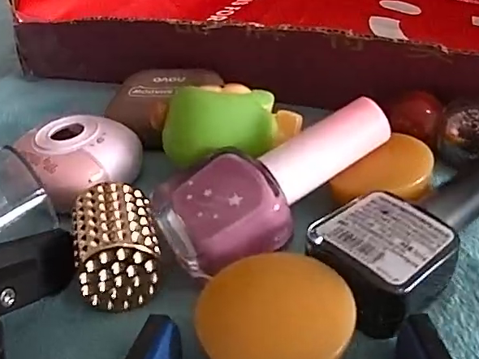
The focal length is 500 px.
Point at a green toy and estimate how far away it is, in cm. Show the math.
Pixel: (205, 121)
Endpoints: (163, 126), (276, 124)
Span in the image = sqrt((276 - 163)^2 + (126 - 124)^2) = 113 px
Physical span: about 3.9 cm
Distance from the camera = focal length * physical span / span in the image = 500 * 3.9 / 113 = 17.3 cm
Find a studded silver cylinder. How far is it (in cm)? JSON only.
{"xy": [115, 238], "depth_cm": 12.8}
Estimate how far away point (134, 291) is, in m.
0.133
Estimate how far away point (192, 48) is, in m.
0.216
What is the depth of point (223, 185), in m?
0.144
